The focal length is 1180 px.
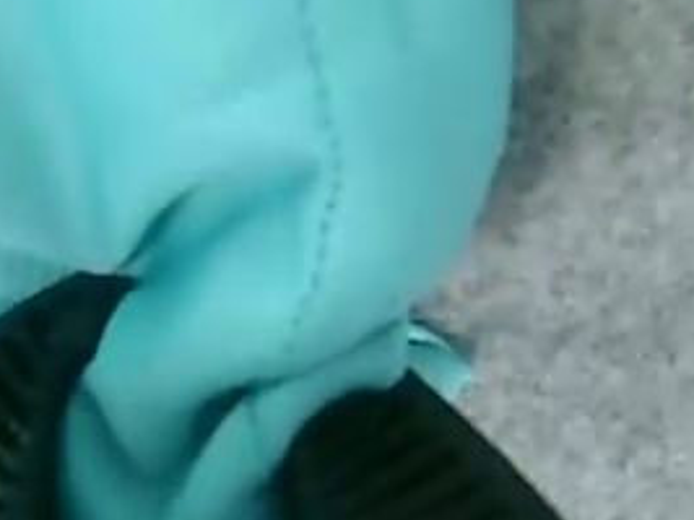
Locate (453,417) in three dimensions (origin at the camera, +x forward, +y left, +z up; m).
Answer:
(0.109, -0.009, -0.014)

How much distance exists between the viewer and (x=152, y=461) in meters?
0.113

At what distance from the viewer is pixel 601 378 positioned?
129 millimetres

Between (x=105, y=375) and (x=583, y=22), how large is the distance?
0.054 m

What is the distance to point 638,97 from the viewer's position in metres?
0.108

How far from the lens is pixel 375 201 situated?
0.347 feet

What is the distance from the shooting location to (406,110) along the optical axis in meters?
0.103

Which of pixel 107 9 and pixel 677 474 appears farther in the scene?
pixel 677 474

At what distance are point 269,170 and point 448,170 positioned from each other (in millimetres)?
16

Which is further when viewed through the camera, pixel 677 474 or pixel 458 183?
pixel 677 474

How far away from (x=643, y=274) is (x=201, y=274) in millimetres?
44

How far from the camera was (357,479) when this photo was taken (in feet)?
0.333

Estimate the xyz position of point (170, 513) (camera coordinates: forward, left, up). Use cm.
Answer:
(11.4, 1.7, -2.4)

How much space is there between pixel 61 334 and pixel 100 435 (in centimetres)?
1.0

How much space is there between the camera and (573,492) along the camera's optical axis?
140mm

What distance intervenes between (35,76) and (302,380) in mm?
38

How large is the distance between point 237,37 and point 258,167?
0.041 ft

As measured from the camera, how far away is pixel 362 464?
10.4 cm

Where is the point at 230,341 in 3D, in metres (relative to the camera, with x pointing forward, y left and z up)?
(0.108, 0.011, -0.007)

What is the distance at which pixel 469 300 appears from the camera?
12.1 cm
